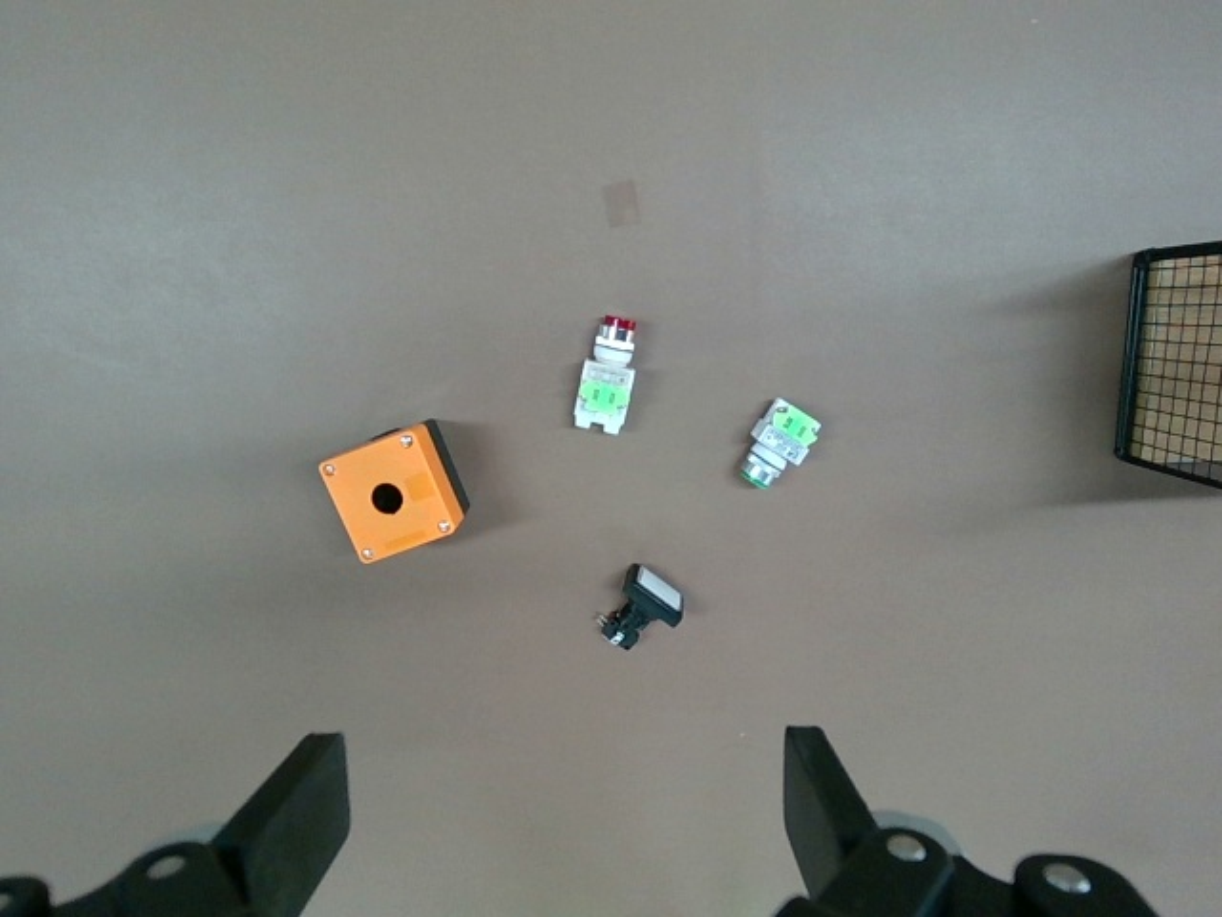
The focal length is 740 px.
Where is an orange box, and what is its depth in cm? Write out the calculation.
Location: (396, 491)
Endpoints: (340, 517), (455, 468)
Size in the image = sqrt((455 - 340)^2 + (517 - 468)^2) = 125 px
Actual size: about 8.6 cm
Depth = focal length * actual size / size in the image = 740 * 8.6 / 125 = 50.9 cm
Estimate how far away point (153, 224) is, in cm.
52.6
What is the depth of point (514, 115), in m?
0.515
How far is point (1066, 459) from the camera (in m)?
0.575
